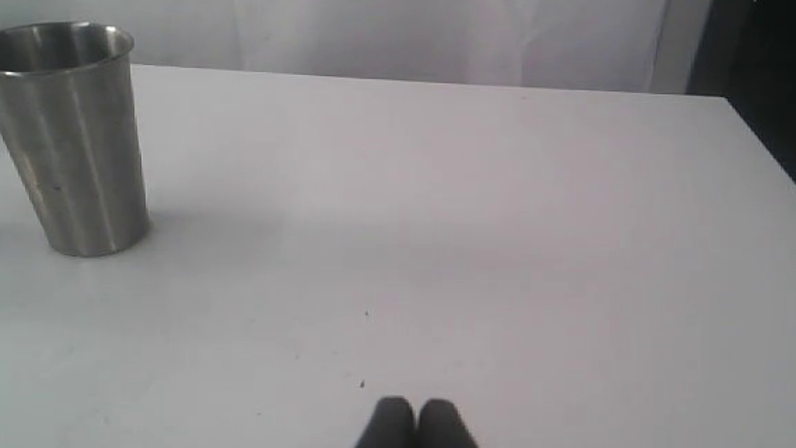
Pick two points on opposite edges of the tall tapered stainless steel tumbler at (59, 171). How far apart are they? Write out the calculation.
True size ≈ 13.6 cm
Opposite edges: (46, 24), (67, 254)
Size in pixels = sqrt((67 - 46)^2 + (254 - 24)^2) = 231 px
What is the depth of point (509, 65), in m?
0.751
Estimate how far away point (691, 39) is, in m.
0.704
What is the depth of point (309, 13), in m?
0.725
